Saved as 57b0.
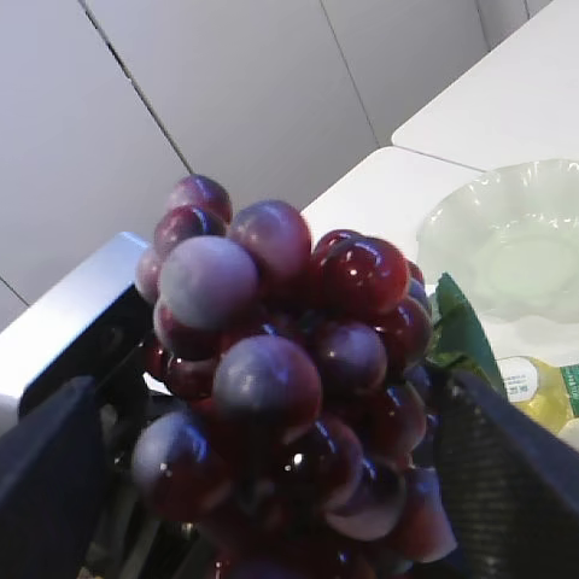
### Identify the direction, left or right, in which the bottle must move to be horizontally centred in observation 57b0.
left

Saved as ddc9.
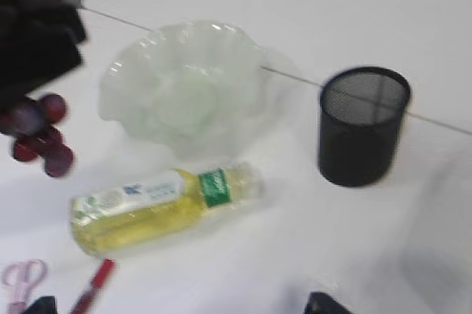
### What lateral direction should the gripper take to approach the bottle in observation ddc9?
left

